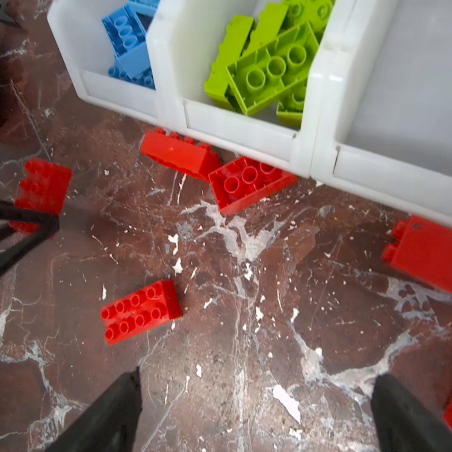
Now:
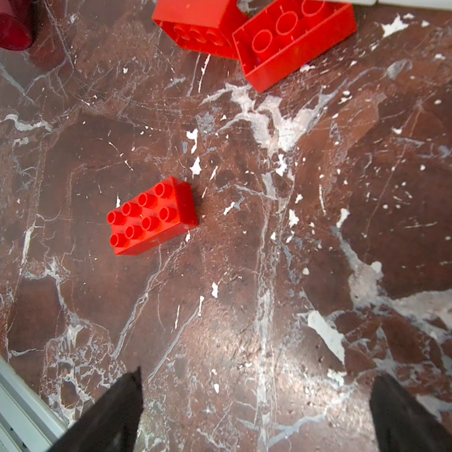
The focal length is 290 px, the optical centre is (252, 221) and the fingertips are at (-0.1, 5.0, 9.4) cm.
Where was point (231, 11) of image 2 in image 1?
[207, 160]
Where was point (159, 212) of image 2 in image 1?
[151, 311]
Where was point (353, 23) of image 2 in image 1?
[295, 179]
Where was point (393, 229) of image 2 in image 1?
[328, 325]
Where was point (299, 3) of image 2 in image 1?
[257, 164]
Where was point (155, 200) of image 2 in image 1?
[146, 300]
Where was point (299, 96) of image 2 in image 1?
[259, 220]
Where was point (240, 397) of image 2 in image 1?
out of view
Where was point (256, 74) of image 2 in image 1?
[228, 207]
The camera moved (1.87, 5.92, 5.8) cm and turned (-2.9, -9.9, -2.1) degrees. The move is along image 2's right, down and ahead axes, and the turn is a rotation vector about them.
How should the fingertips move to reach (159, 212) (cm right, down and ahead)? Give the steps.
In image 1: (151, 311)
Lens distortion: small, but non-square pixels can throw off triangulation
Depth ≈ 18.7 cm
Right of the camera = (x - centre x) · depth / focal length = (159 - 252) · 18.7 / 290 = -6.0 cm
Down from the camera = (y - centre y) · depth / focal length = (212 - 221) · 18.7 / 290 = -0.6 cm
From the fingertips = (right, down, depth) - fingertips = (-6.0, -0.6, 18.7) - (-0.1, 5.0, 9.4) = (-5.9, -5.6, 9.3) cm
If I closed now, would that point be between the fingertips? no
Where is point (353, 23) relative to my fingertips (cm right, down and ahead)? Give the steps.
In image 1: (295, 179)
Lens distortion: small
With the camera's turn undone = (295, 179) rotated by (2.9, 9.9, 2.1) degrees = (351, 164)
Shift in y = 164 - 23 = 141 px
Pixels from centre = 164 - 221 = -57 px
Depth = (focal length · move down - pixels from centre · move ahead) / shift = (290 · 5.92 - (-57) · 5.8) / 141 = (1716.8 - (-330.6)) / 141 = 2047.4 / 141 = 14.5 cm
Right of the camera ≈ 5.1 cm
Down from the camera ≈ -9.3 cm
From the fingertips = (right, down, depth) - fingertips = (5.1, -9.3, 14.5) - (-0.1, 5.0, 9.4) = (5.2, -14.3, 5.1) cm
If I closed now, would that point be between the fingertips? no
